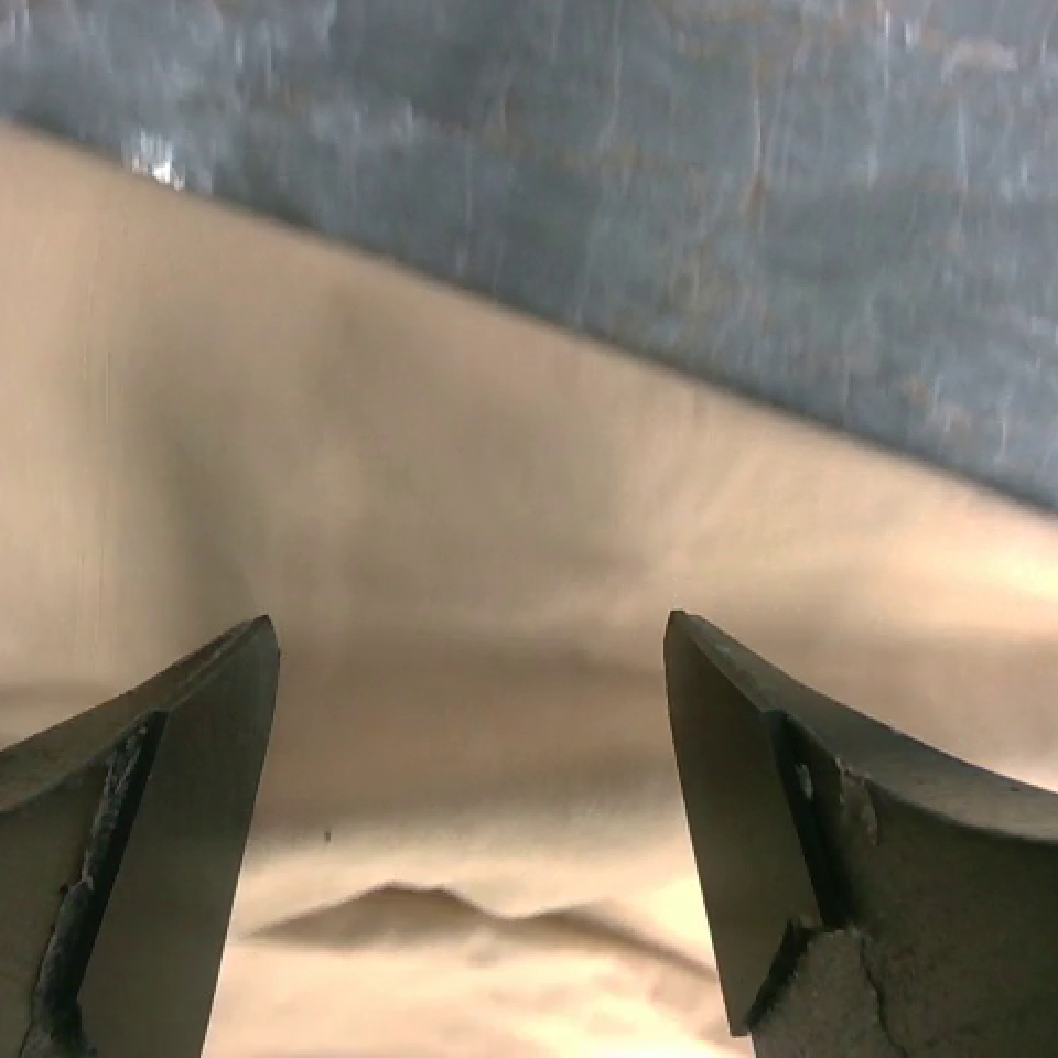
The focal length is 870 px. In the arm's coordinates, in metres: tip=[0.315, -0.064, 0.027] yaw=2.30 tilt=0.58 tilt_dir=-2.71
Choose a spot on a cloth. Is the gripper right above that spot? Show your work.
Cloth: pixel (203, 419)
Where the gripper would land: (451, 601)
Gap right in the picture ≈ -0.042 m
Gap up in the picture ≈ 0.037 m
Picture right, in the arm's axes = (cos(yaw), sin(yaw)) = (cos(2.30), sin(2.30)) = (-0.666, 0.746)
Picture up, in the arm's axes = (-sin(yaw), cos(yaw)) = (-0.746, -0.666)
Move = gap right · picture right + gap up · picture up = -0.042 · (-0.666, 0.746) + 0.037 · (-0.746, -0.666) = (0.000, -0.056) m
Target = tip + move = (0.315, -0.064) + (0.000, -0.056) = (0.315, -0.120) m
Distance to move = √(0.000² + (-0.056)²) = 0.056 m
Lined up (within 0.02 m)? 0.056 ≥ 0.02, so no
